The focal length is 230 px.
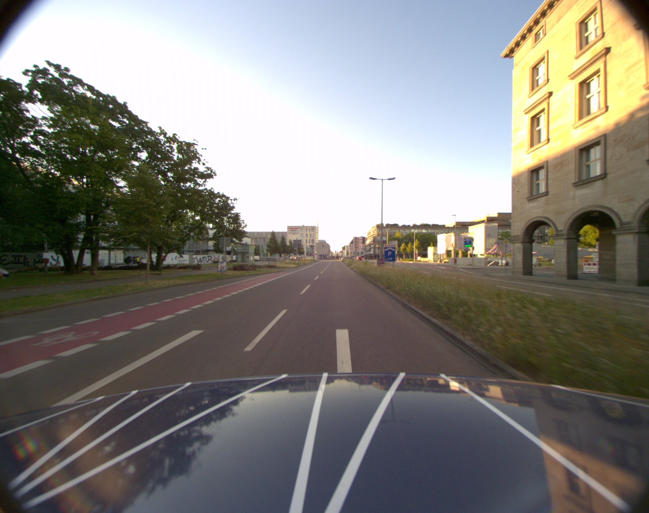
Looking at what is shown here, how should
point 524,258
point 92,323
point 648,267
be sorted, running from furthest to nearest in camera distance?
1. point 524,258
2. point 648,267
3. point 92,323

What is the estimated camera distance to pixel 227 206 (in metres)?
22.3

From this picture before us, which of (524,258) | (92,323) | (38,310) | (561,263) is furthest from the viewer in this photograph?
(524,258)

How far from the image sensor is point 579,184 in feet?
48.0

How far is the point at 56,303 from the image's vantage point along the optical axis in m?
8.75

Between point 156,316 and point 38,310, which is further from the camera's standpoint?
point 38,310

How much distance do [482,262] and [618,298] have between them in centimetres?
2976

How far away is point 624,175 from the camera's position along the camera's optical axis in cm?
1245

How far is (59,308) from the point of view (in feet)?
26.3

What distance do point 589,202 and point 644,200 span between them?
2.58 meters

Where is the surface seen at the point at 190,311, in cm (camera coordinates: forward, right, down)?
(750, -445, 172)

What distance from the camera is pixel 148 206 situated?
12.9 metres

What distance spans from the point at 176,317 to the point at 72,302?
243 inches

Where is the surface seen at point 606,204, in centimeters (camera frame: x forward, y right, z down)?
(1328, 1632, -317)

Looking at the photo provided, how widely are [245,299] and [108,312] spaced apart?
14.3 feet

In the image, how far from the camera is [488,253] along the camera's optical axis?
75.6 meters

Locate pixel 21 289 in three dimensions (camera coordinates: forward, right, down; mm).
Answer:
(11206, -14941, 1519)

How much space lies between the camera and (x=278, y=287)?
12885mm

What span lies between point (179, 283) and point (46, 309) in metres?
7.29

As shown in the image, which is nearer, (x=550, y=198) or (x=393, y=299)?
(x=393, y=299)

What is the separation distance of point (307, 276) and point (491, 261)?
36.7 meters

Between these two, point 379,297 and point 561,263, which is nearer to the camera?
point 379,297

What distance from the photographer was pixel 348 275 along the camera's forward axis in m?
19.9
